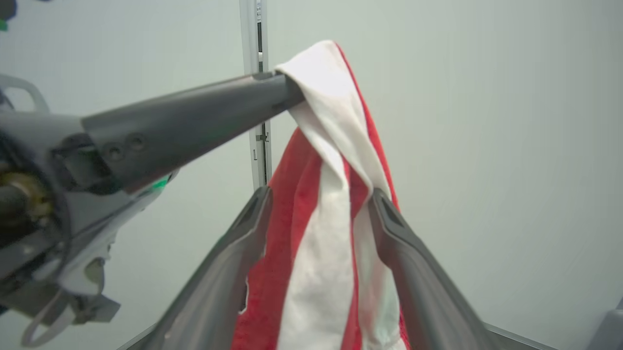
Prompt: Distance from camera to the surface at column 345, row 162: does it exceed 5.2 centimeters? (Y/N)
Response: Y.

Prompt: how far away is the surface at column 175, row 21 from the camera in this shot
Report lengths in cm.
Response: 50.3

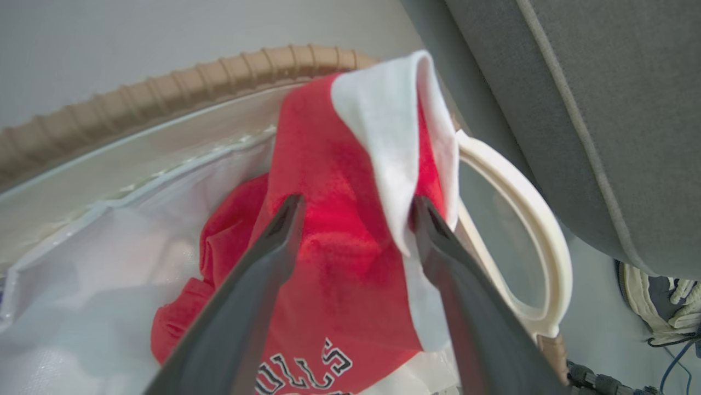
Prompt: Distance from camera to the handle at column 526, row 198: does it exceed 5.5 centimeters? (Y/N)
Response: Y.

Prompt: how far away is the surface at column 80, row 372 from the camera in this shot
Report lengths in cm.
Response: 12.8

